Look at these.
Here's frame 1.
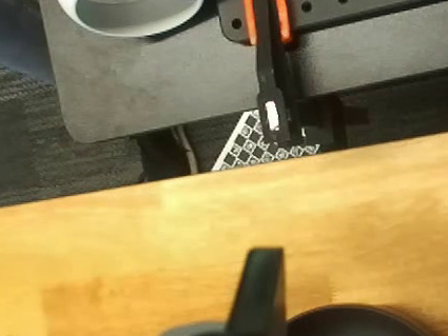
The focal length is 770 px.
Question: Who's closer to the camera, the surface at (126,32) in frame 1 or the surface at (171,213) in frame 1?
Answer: the surface at (126,32) in frame 1

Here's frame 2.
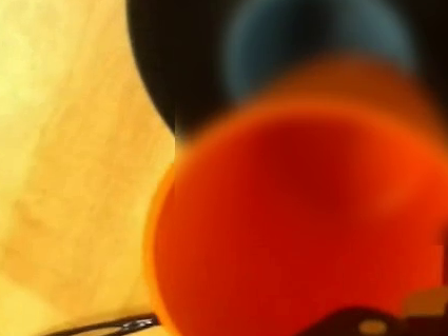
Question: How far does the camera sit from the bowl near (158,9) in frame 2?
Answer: 36.7 cm

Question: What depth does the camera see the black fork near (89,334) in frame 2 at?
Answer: 55.1 cm

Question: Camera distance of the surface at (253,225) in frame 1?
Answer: 62.7 cm

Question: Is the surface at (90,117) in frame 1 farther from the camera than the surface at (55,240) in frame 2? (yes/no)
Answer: yes

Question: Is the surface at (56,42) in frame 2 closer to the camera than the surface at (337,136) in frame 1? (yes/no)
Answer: yes

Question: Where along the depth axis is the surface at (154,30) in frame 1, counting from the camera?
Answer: 56.6 cm

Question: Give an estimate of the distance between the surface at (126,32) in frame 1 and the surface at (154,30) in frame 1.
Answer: 2.0 cm

